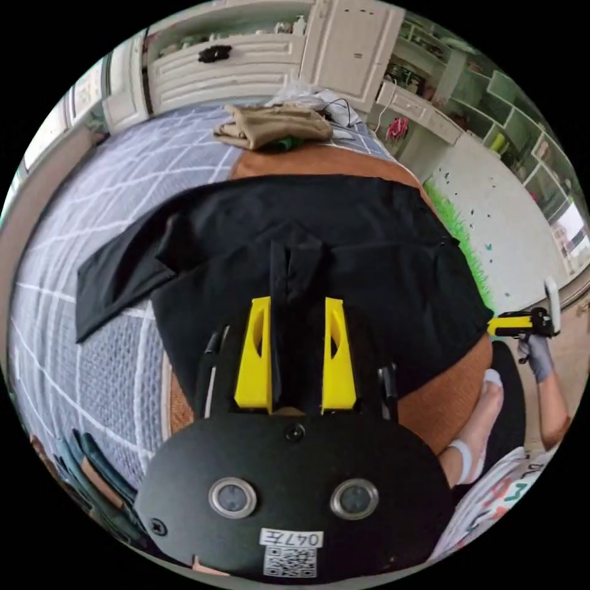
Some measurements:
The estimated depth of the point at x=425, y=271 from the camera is 21.8 inches.
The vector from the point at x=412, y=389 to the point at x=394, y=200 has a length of 34.0 inches.
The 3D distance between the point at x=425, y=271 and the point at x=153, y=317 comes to 36.1 inches.
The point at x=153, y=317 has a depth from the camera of 14.6 inches.
